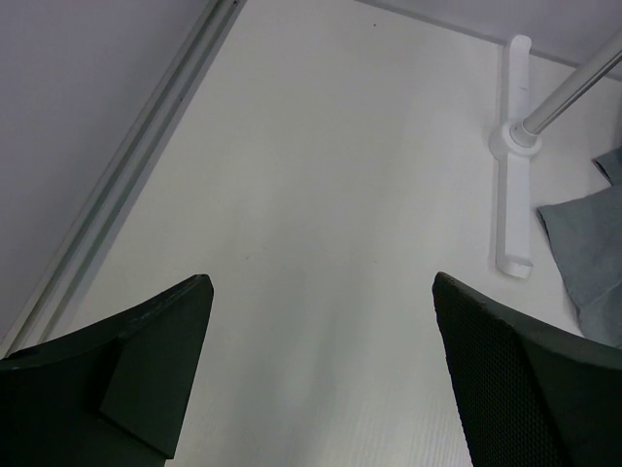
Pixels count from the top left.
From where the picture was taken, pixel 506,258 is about 16 inches away.
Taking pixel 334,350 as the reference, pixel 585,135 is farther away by 6 inches.
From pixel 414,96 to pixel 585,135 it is 10 inches.
